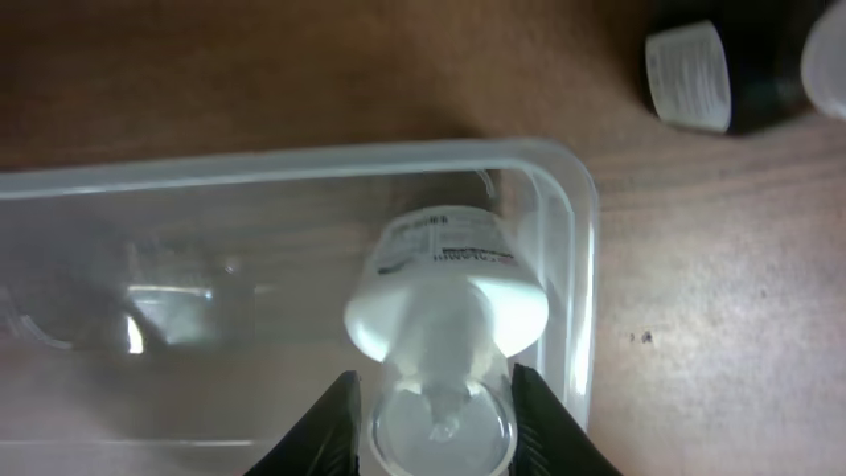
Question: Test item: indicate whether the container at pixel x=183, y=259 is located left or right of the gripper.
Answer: Left.

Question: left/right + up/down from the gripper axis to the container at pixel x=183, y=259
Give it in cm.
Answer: Left by 13.2 centimetres, down by 3.9 centimetres.

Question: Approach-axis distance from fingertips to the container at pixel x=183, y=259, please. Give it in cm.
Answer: Roughly 13.8 centimetres.

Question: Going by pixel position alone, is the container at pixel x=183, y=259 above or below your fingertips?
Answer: Above.

